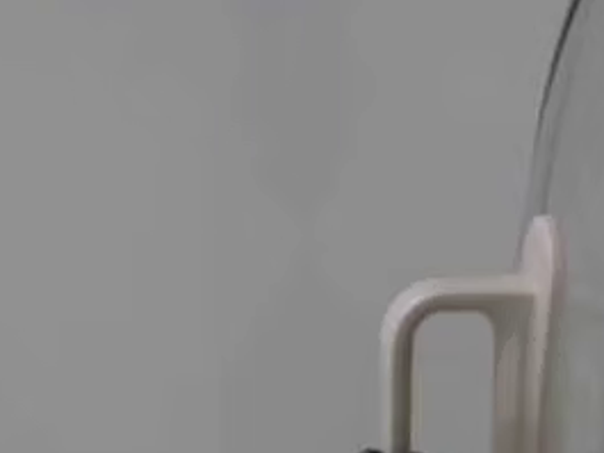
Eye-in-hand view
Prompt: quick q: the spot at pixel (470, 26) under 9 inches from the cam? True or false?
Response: false

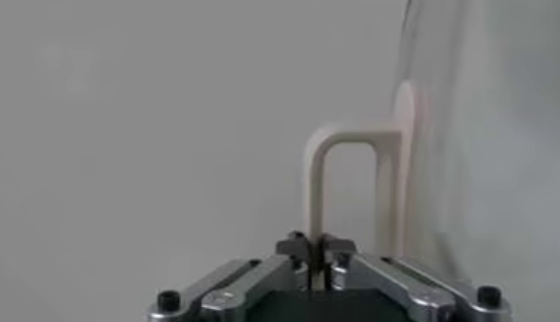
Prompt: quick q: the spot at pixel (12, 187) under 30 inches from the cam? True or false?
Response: true

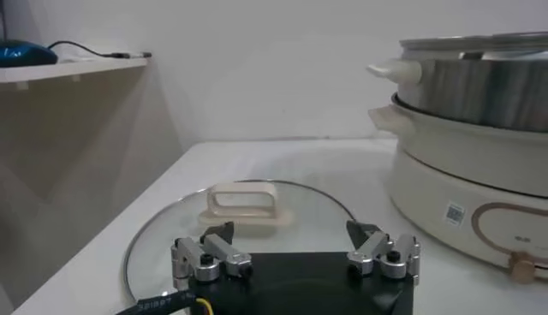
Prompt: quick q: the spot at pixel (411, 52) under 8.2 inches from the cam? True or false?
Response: false

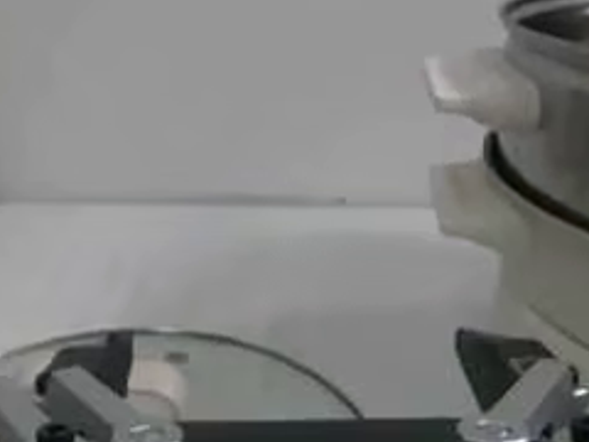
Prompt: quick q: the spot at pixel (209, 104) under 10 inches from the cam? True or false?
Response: false

